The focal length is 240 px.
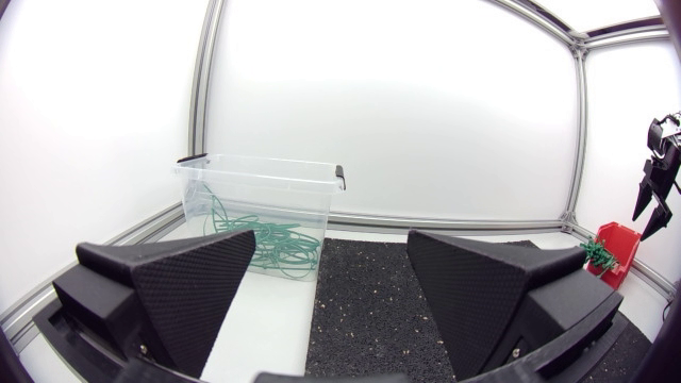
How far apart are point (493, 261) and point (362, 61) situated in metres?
0.611

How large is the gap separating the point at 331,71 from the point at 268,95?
0.574 feet

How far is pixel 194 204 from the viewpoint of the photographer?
34.8cm

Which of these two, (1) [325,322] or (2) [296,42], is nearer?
(1) [325,322]

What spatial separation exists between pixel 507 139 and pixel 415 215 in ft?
1.246

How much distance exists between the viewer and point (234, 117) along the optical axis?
0.611 metres

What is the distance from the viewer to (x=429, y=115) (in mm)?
594

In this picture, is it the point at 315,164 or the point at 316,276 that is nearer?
the point at 316,276

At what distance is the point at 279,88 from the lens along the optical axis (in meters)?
0.593

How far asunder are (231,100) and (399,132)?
18.16 inches

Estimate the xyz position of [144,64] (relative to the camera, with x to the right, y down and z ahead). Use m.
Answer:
(-0.378, -0.221, 0.343)

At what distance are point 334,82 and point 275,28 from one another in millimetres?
231

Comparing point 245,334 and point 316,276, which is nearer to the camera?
point 245,334

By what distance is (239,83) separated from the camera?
59.2 centimetres

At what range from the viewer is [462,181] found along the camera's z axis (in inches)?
24.54

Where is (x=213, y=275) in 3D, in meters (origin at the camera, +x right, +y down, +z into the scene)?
(-0.039, 0.033, 0.068)

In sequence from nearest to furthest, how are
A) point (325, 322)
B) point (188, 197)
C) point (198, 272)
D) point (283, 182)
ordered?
point (198, 272) < point (325, 322) < point (283, 182) < point (188, 197)

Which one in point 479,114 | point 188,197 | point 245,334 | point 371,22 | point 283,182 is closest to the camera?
point 245,334

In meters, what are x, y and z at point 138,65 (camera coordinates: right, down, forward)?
(-0.379, -0.214, 0.329)

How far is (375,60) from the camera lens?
0.571 metres

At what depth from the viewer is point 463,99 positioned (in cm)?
58.0

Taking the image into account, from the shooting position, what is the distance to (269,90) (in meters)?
0.595

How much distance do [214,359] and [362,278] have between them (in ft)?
0.863
